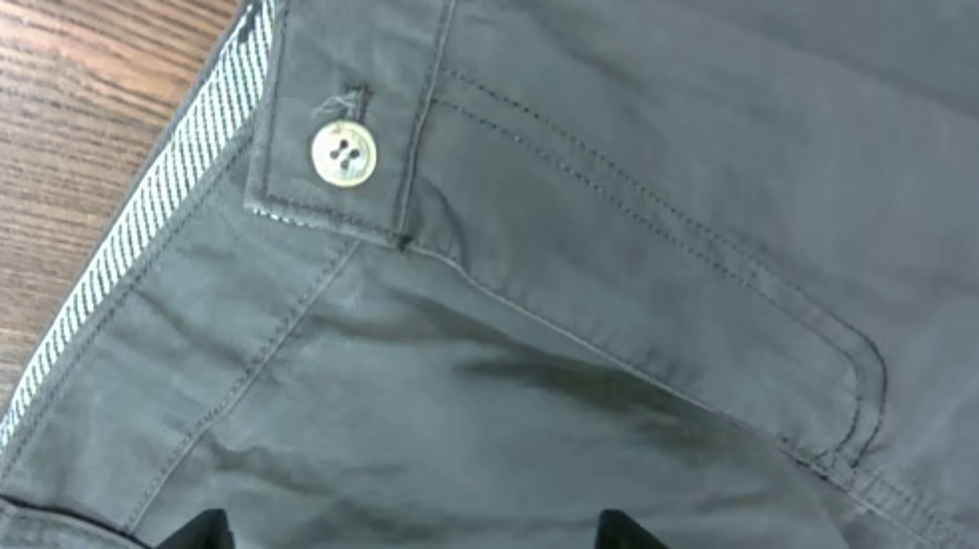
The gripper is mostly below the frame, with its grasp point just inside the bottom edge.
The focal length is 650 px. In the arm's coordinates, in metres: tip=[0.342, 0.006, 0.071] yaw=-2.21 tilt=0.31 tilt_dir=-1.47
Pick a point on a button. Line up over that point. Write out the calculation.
Button: pixel (345, 154)
Spot straight below the gripper: (346, 368)
Error right in the picture: about 0.001 m
Error up in the picture: about 0.056 m
Picture right, in the arm's axes = (cos(yaw), sin(yaw)) = (cos(-2.21), sin(-2.21)) = (-0.597, -0.803)
Picture up, in the arm's axes = (-sin(yaw), cos(yaw)) = (0.803, -0.597)
Move = error right * picture right + error up * picture up = 0.001 * (-0.597, -0.803) + 0.056 * (0.803, -0.597) = (0.044, -0.034) m
Target = tip + move = (0.342, 0.006) + (0.044, -0.034) = (0.386, -0.028) m
Length of the move = sqrt(0.044^2 + (-0.034)^2) = 0.056 m
Lined up to begin with (within 0.02 m)? 0.056 >= 0.02, so no
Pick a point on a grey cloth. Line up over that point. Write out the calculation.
Grey cloth: pixel (667, 299)
Spot straight below the gripper: (346, 368)
Error right in the picture: about 0.092 m
Error up in the picture: about 0.016 m
Picture right, in the arm's axes = (cos(yaw), sin(yaw)) = (cos(-2.21), sin(-2.21)) = (-0.597, -0.803)
Picture up, in the arm's axes = (-sin(yaw), cos(yaw)) = (0.803, -0.597)
Move = error right * picture right + error up * picture up = 0.092 * (-0.597, -0.803) + 0.016 * (0.803, -0.597) = (-0.042, -0.083) m
Target = tip + move = (0.342, 0.006) + (-0.042, -0.083) = (0.300, -0.077) m
Length of the move = sqrt((-0.042)^2 + (-0.083)^2) = 0.093 m
Lined up to begin with (within 0.02 m)? 0.093 >= 0.02, so no
